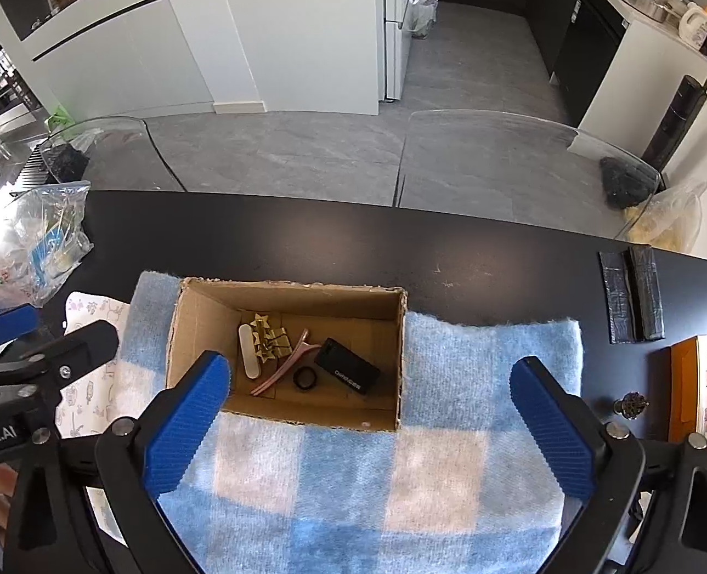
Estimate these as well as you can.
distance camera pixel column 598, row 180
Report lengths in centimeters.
about 40.8 cm
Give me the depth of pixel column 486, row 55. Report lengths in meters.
about 1.618 m
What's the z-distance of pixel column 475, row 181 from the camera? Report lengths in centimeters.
about 46.9 cm
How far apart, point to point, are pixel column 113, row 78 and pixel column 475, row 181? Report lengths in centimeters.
about 211.8 cm
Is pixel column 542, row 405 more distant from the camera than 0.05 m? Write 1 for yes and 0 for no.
1
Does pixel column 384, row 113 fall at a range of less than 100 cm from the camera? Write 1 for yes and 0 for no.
0
